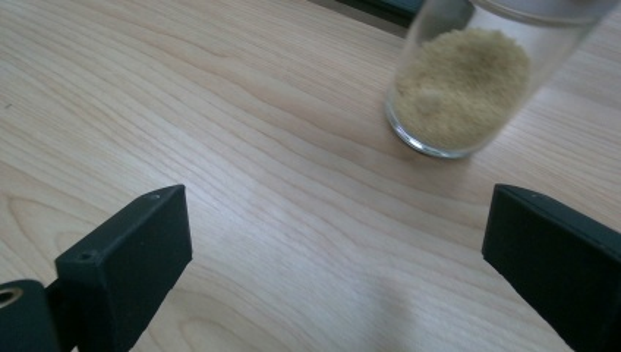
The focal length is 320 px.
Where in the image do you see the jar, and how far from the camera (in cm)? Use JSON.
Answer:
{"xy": [460, 88], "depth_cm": 13.2}

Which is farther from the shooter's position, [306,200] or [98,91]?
[98,91]

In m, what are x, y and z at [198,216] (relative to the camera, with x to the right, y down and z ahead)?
(-0.050, 0.018, 0.142)

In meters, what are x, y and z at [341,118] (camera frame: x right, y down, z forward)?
(0.018, -0.032, 0.178)

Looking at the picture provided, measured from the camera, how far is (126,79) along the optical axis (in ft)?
0.60

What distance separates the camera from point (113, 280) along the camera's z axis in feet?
0.20

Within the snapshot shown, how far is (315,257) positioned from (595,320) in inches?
3.59

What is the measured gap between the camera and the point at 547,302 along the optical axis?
0.239 feet

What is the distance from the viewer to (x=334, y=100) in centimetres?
18.5

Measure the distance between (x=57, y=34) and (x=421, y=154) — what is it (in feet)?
0.76

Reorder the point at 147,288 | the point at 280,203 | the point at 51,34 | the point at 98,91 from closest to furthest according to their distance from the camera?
the point at 147,288 → the point at 280,203 → the point at 98,91 → the point at 51,34

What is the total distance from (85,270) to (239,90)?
143 mm

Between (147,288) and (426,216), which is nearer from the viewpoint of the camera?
(147,288)

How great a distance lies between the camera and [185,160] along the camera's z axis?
0.16 meters

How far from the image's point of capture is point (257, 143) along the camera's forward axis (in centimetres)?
16.5

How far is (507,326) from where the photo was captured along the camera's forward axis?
0.13 metres

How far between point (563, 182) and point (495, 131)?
57 mm

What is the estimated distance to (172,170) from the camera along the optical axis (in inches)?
6.02
